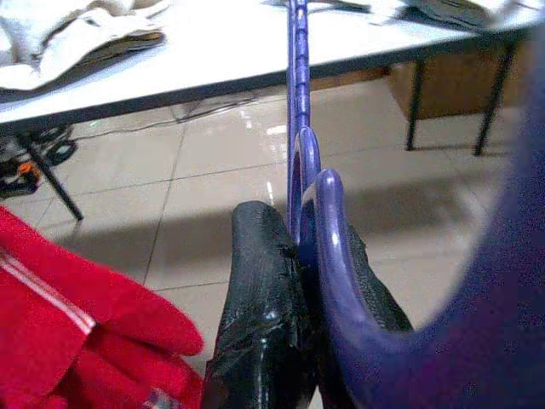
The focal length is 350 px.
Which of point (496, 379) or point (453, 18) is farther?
point (453, 18)

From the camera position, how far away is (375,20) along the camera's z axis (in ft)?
1.353

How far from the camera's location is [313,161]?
94 mm

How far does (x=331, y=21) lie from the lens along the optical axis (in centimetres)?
43.7

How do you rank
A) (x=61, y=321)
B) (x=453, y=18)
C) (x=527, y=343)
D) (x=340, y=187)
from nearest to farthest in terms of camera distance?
(x=527, y=343), (x=340, y=187), (x=61, y=321), (x=453, y=18)

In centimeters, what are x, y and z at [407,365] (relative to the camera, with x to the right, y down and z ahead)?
(2.1, 2.6, 5.5)

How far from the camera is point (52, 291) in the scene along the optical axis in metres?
0.251

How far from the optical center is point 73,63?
0.425 m

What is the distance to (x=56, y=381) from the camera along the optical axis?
0.240 m

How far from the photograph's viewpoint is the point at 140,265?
1.102 meters

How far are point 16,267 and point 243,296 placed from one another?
24.9 centimetres

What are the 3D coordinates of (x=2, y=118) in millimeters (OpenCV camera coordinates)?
(-309, -95, 391)

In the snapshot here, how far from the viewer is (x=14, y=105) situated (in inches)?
16.04

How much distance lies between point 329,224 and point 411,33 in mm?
373

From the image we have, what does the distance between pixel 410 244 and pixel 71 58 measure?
919mm

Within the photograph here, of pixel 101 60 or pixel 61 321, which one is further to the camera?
pixel 101 60

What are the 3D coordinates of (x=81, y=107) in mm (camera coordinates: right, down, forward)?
(-212, -104, 379)

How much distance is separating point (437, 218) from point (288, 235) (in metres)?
1.091

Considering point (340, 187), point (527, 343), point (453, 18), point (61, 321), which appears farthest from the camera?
point (453, 18)

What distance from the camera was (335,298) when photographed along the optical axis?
0.198 ft

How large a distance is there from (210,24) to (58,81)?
236 mm

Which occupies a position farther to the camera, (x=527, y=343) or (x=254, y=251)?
(x=254, y=251)

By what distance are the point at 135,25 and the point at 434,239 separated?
36.00 inches
